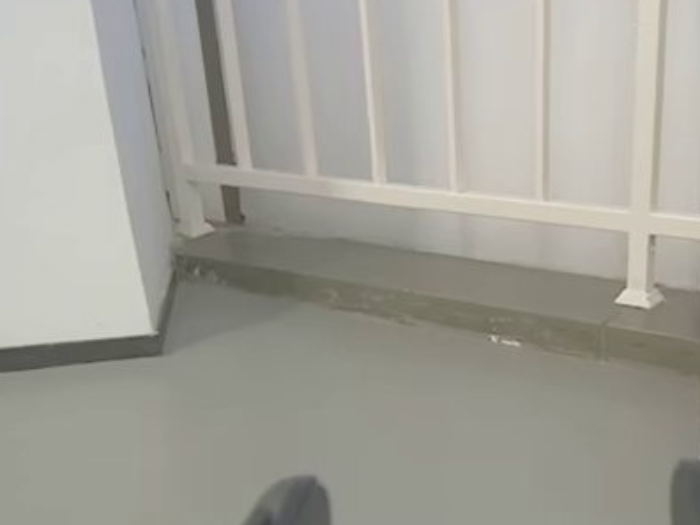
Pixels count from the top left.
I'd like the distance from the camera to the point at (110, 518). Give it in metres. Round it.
1.1 metres
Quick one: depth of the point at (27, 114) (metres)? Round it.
1.5 metres
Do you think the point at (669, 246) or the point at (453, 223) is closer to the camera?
The point at (669, 246)
